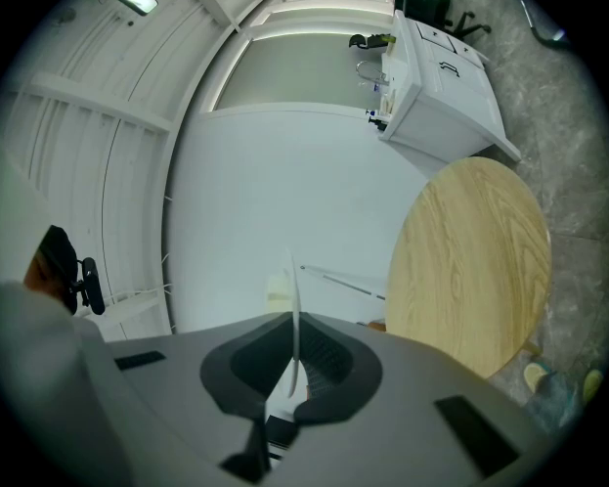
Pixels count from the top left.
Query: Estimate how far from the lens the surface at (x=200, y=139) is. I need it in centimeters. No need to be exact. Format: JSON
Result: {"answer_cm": 103}
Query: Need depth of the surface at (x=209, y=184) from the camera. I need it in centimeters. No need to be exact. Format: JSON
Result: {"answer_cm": 107}
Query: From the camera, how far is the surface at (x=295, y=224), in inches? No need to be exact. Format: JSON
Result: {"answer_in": 38}
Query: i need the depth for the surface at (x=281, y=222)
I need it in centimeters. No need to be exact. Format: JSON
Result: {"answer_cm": 99}
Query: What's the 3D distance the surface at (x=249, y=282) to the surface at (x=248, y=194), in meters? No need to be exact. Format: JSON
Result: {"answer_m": 0.68}
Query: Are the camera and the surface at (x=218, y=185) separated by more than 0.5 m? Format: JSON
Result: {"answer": true}
